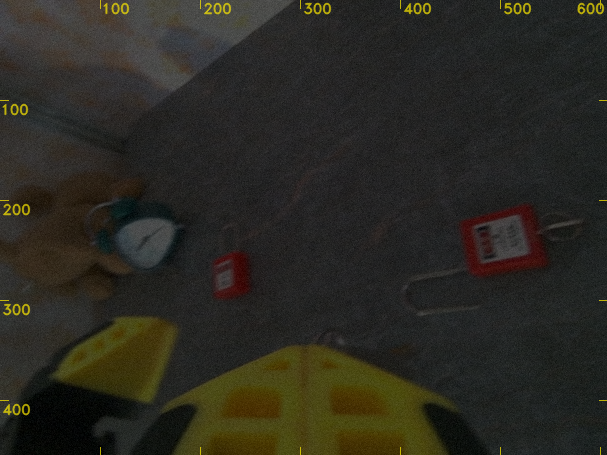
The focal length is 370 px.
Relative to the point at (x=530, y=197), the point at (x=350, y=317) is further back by 7cm.
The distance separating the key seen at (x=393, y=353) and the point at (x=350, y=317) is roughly 5cm.
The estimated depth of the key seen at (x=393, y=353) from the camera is 29cm.
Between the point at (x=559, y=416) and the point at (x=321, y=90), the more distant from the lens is the point at (x=321, y=90).
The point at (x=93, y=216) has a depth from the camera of 50cm.
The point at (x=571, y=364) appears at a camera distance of 22cm.
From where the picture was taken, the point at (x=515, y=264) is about 23cm away.
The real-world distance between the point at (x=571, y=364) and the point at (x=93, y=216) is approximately 53cm.
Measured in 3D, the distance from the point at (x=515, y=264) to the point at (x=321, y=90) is 28cm.
